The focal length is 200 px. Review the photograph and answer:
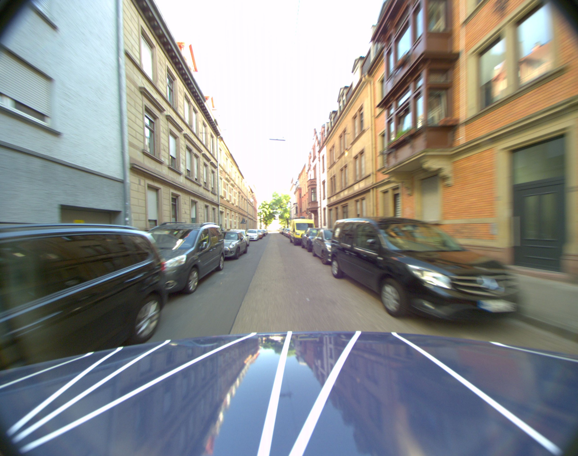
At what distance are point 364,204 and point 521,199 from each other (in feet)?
31.3

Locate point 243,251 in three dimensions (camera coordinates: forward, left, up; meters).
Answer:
(11.98, 2.74, -1.27)

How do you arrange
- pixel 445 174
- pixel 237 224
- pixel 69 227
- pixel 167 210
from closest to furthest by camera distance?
pixel 69 227, pixel 445 174, pixel 167 210, pixel 237 224

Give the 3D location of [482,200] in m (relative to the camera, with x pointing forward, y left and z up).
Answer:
(6.22, -5.90, 0.91)

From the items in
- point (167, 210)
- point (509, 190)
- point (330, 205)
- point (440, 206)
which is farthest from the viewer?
point (330, 205)

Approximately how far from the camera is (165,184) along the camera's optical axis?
10.7 metres

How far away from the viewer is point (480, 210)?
6.29 m

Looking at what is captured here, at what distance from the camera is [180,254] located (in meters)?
5.07

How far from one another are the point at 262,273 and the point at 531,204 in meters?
8.32

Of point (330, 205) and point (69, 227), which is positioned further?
point (330, 205)

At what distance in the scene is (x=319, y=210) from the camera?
27.8m

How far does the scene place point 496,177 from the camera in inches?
227

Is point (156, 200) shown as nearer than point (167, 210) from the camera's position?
Yes

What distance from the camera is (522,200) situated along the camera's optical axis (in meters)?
5.38

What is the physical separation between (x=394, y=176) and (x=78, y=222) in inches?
467

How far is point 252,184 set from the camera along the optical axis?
54569mm

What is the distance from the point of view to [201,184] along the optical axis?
16039 millimetres

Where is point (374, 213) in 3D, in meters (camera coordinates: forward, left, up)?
(13.00, -5.38, 1.08)

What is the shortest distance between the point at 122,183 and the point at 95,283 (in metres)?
6.80

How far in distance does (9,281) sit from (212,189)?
1944 cm

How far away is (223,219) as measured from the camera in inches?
915

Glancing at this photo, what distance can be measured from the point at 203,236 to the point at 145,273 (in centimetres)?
343

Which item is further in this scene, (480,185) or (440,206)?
(440,206)
